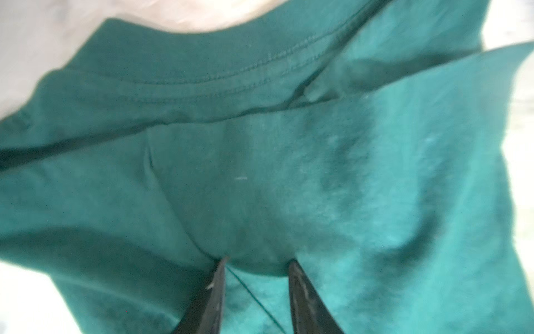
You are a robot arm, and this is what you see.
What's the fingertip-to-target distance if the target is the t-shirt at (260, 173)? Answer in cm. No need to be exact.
5
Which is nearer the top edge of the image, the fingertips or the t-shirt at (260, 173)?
the t-shirt at (260, 173)
